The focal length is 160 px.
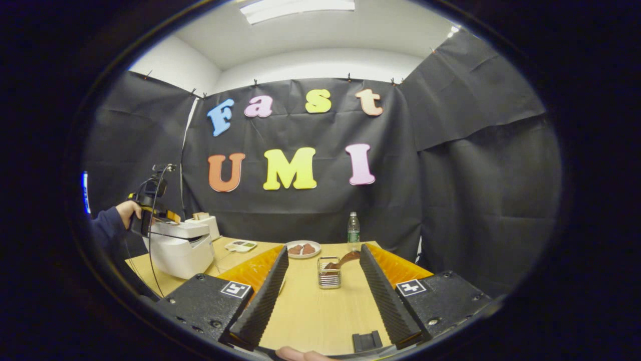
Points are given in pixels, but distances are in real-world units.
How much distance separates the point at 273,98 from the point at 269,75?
19.53 inches

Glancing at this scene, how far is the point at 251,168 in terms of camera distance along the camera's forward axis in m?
0.996

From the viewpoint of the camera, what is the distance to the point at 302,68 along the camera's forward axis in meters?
1.188

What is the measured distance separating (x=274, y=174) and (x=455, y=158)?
111.7 cm

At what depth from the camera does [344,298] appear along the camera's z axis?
0.345 metres

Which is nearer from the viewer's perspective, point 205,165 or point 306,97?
point 205,165

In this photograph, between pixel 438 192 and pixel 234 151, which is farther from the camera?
pixel 234 151

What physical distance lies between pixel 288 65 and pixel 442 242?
219.3 cm

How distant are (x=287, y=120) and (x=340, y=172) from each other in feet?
1.881

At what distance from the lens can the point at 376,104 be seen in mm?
1064

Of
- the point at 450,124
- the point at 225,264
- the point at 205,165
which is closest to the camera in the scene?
the point at 225,264

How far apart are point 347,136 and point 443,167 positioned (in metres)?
0.675

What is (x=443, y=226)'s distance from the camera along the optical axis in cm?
70.6

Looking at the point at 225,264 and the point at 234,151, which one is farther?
the point at 234,151

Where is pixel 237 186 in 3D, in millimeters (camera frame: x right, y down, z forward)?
(-571, 19, 969)

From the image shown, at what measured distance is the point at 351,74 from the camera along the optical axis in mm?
1151

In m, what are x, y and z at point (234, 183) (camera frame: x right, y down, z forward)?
(-0.590, -0.004, 0.965)

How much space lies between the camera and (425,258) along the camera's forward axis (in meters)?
0.819

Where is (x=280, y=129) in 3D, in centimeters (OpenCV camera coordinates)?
(-28.9, -43.2, 103.8)

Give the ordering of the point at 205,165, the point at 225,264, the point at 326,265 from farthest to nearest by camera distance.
the point at 205,165, the point at 225,264, the point at 326,265

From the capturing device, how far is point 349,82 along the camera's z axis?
1116 millimetres

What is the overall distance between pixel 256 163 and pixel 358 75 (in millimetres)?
1293

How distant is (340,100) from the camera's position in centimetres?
108.5
